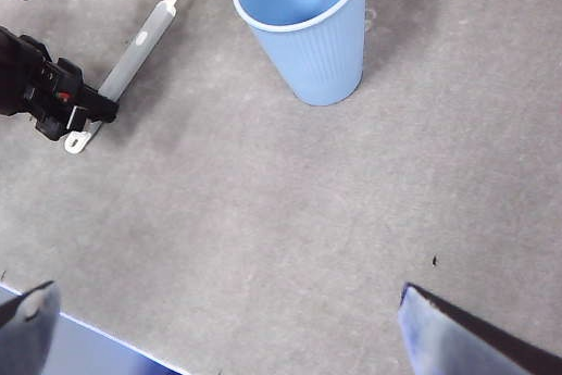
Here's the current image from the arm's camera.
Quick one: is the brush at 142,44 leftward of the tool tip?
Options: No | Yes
Yes
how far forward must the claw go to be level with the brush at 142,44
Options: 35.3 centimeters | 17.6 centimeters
35.3 centimeters
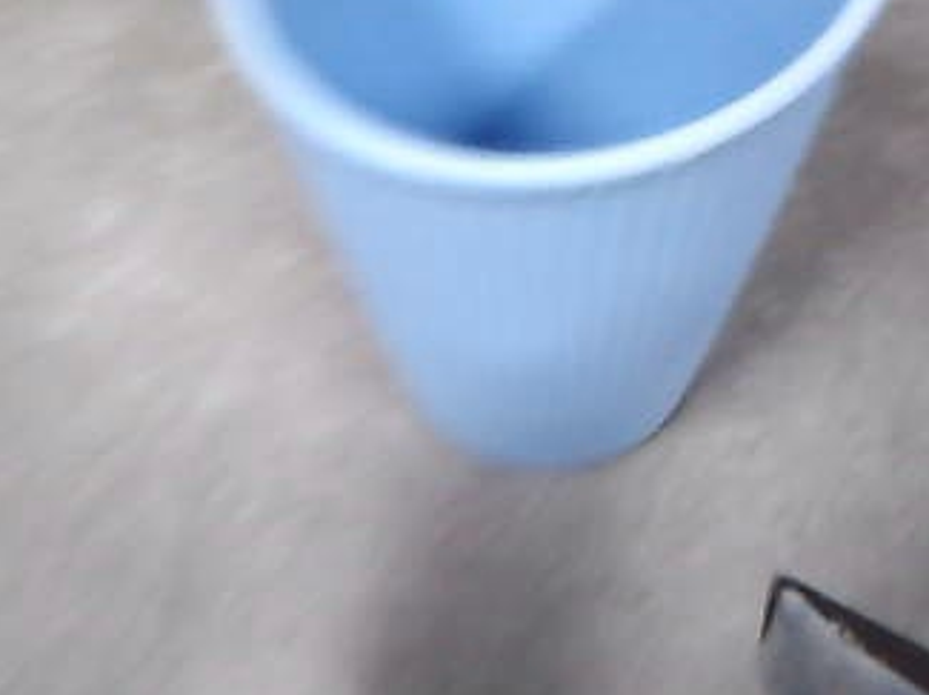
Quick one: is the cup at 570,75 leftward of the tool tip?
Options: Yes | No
No
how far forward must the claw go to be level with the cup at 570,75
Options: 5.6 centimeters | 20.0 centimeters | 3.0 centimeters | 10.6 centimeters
10.6 centimeters
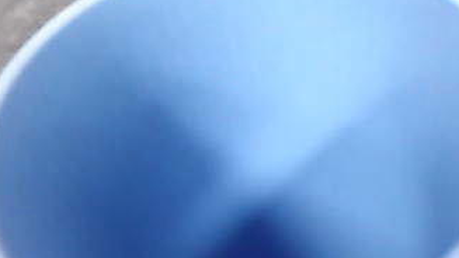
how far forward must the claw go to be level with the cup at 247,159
1.7 centimeters
